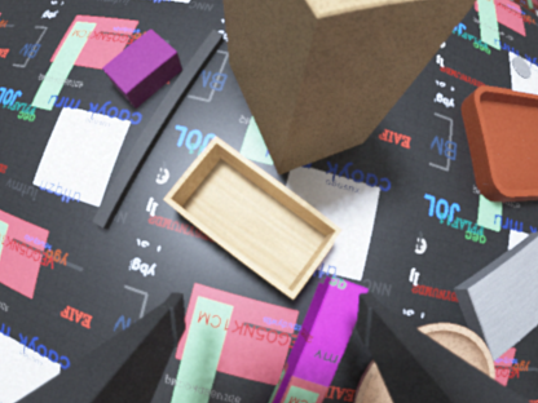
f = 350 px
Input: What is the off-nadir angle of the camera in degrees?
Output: Roughly 12 deg
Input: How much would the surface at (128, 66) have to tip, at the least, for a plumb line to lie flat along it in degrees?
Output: Roughly 90 deg
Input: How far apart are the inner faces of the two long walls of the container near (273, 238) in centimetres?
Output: Roughly 4.2 cm
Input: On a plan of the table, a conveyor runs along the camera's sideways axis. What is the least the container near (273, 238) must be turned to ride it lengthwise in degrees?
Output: Roughly 37 deg
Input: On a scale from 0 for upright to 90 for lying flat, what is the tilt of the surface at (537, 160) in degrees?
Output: Roughly 90 deg
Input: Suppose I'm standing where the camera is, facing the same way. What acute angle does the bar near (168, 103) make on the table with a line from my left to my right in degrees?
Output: Roughly 64 deg
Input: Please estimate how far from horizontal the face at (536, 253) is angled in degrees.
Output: Roughly 0 deg
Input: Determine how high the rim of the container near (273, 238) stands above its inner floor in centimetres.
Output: Roughly 2.9 cm
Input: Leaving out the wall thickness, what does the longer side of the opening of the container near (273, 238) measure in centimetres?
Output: Roughly 8.6 cm
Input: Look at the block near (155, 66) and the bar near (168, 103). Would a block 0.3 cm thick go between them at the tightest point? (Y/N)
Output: Y
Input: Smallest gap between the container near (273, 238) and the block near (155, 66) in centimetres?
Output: Roughly 7.1 cm
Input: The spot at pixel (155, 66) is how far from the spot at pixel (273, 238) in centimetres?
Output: Roughly 14.1 cm
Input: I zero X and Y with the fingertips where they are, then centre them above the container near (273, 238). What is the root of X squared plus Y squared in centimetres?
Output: Roughly 5.0 cm
